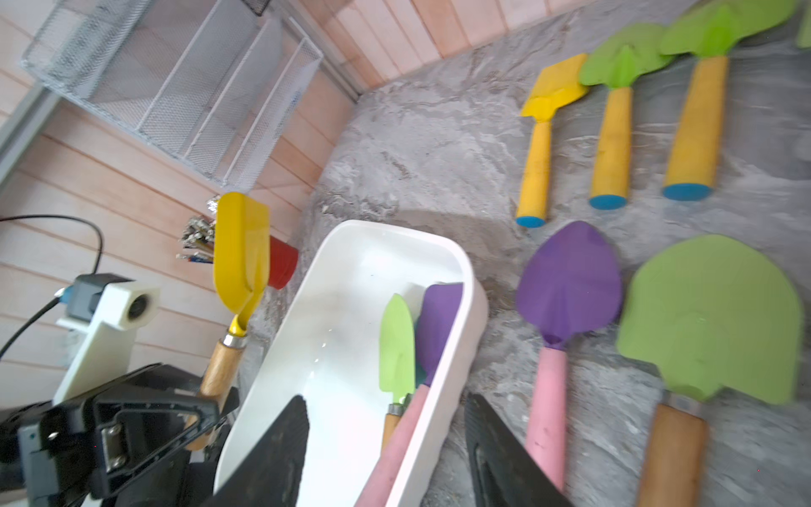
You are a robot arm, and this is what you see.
Is the hand placed to the left of the yellow-bladed wooden-handled shovel at pixel (556, 90)? Return a boolean. Answer: True
Left or right: which way does the yellow shovel at pixel (243, 217) travel to reach the yellow-bladed wooden-handled shovel at pixel (556, 90) in this shot? Answer: Right.
Depth from the camera, the pink handle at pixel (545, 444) as reference: is the yellow-bladed wooden-handled shovel at pixel (556, 90) farther or closer? Answer: Farther.
